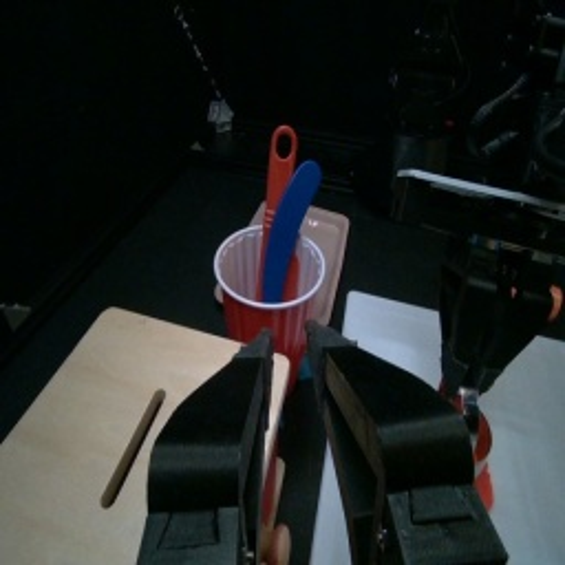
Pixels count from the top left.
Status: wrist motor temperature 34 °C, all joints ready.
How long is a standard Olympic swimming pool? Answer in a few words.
50 metres
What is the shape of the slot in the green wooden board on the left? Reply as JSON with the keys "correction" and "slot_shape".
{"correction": "The board is light tan, not green", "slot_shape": "long and narrow"}
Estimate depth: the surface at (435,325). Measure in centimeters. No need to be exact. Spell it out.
forty centimetres
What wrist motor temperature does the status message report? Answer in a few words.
34 °C
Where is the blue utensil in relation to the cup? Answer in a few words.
Standing in the cup
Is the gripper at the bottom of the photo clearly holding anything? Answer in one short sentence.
No, nothing is clearly held between its black fingers.
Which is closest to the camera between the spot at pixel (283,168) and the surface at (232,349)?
the surface at (232,349)
